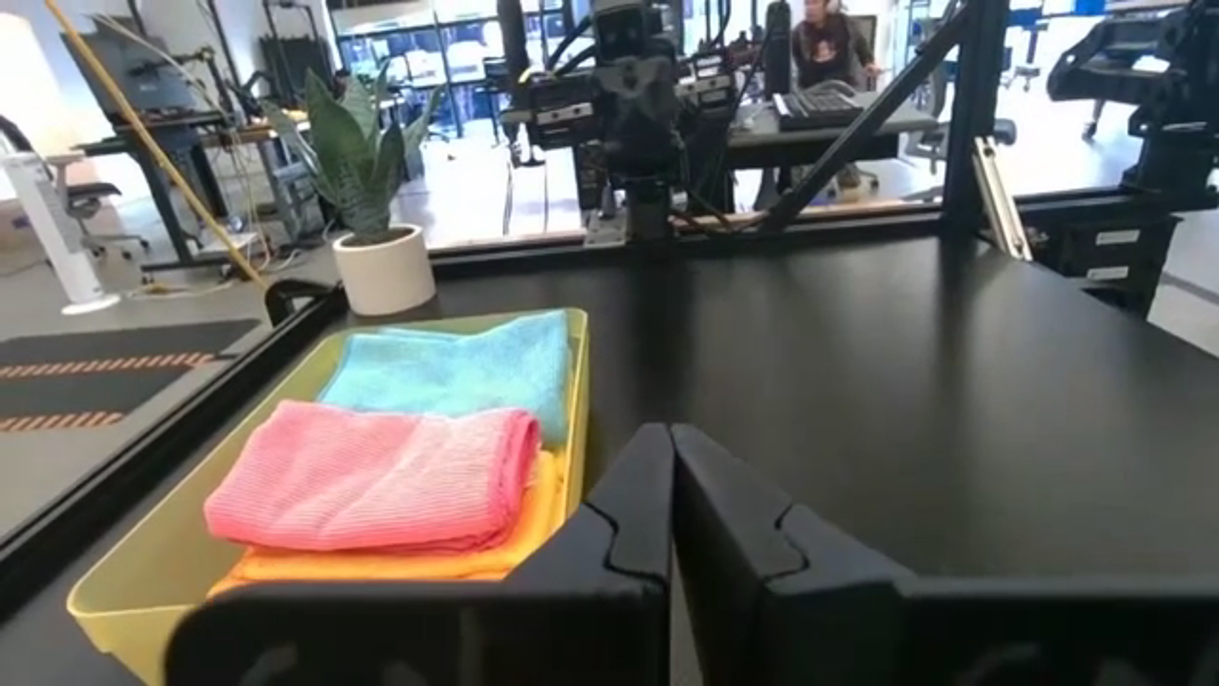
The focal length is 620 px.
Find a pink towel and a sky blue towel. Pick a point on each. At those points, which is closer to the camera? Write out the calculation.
Pink towel: at (349, 479), depth ≈ 29.8 cm
Sky blue towel: at (450, 374), depth ≈ 39.7 cm
Compare the depths: 29.8 < 39.7
Closer to the camera: pink towel
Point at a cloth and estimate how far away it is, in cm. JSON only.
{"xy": [263, 564], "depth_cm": 29.0}
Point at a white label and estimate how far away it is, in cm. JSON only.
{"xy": [1115, 237], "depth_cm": 70.0}
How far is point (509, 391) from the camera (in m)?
0.373
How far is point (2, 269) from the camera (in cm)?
431.8
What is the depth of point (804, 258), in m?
0.655
